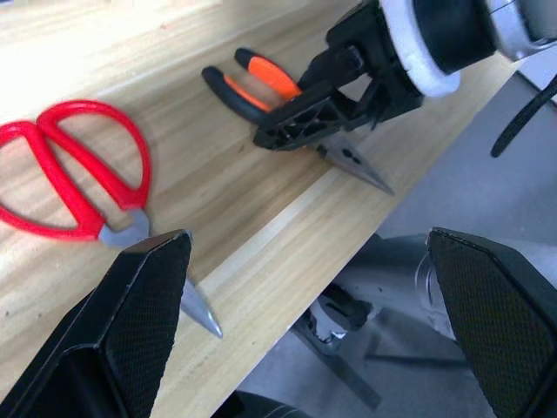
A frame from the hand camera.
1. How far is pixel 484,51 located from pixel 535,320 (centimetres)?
Approx. 13.6 centimeters
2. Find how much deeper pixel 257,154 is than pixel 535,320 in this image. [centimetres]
Approx. 19.2 centimeters
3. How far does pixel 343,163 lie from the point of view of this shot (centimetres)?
Approx. 24.4 centimeters
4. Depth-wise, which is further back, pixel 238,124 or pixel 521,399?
Pixel 238,124
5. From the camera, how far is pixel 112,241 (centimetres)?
Approx. 18.8 centimeters
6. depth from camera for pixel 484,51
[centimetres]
Approx. 15.1 centimeters
